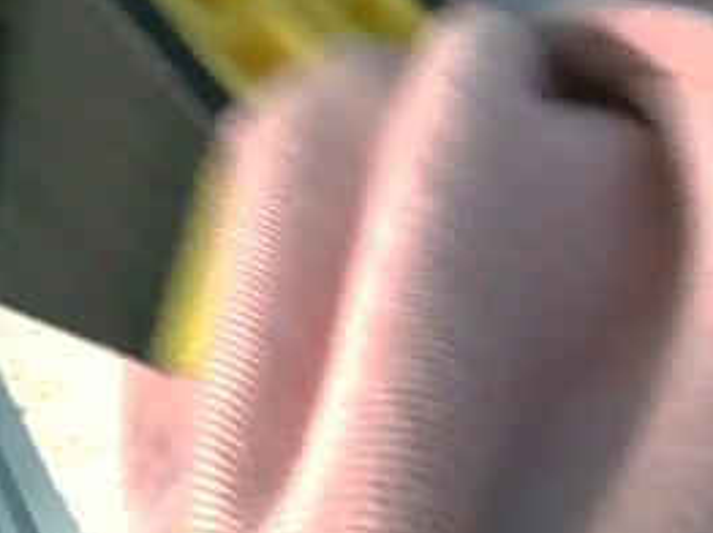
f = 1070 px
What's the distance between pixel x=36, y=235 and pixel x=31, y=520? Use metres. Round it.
0.27 metres

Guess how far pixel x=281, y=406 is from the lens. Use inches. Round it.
3 inches

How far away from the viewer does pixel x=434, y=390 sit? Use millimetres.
66 millimetres

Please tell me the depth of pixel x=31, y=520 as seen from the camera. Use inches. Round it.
15 inches

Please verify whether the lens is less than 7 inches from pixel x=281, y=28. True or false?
True

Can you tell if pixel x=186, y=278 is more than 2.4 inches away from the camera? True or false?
True

